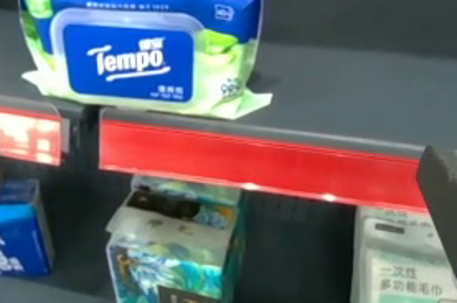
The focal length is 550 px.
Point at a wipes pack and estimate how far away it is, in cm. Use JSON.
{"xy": [142, 45], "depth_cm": 38.2}
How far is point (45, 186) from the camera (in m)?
0.94
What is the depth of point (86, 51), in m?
0.39
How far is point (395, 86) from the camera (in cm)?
44.5
